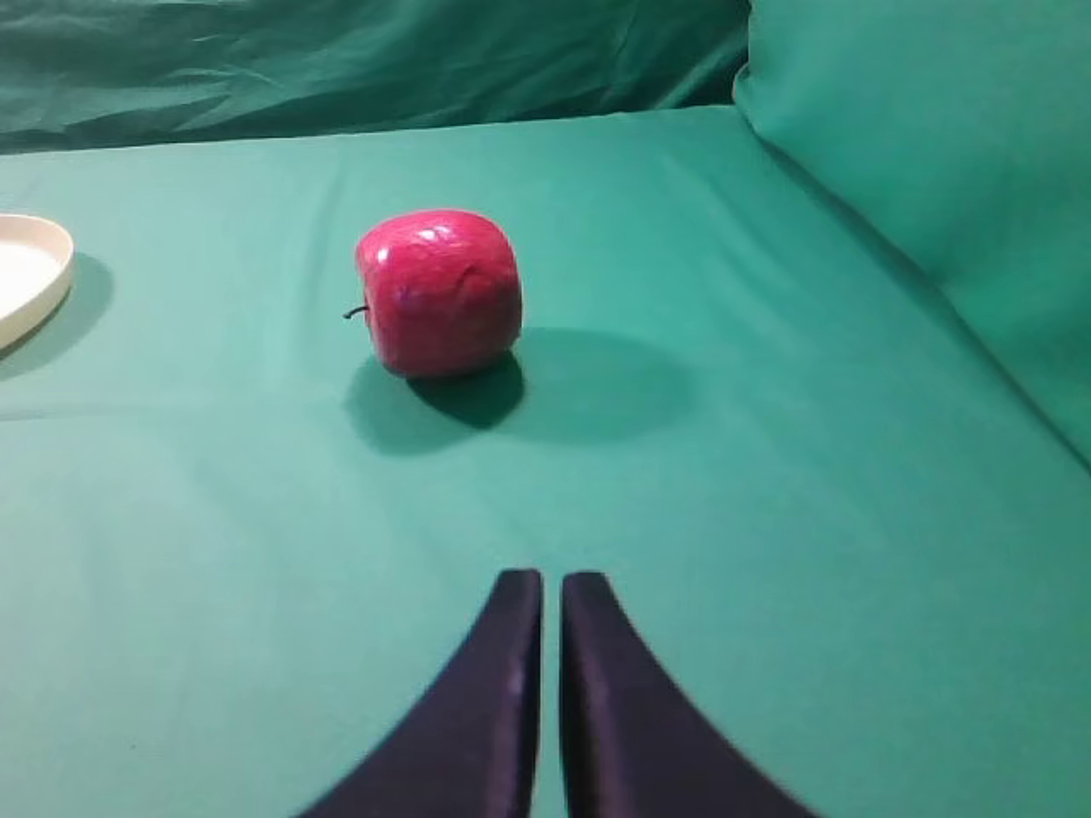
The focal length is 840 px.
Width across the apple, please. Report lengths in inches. 2.7
